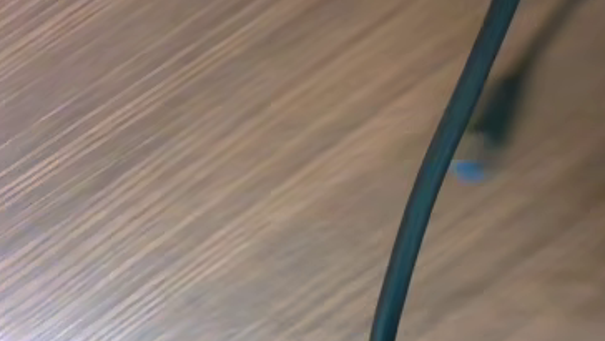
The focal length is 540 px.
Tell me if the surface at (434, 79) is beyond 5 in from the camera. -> Yes
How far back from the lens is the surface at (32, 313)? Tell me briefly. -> I'd say 9 in.
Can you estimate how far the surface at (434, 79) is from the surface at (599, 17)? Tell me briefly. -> About 3 in.
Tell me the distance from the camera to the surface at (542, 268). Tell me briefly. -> Roughly 7 in.
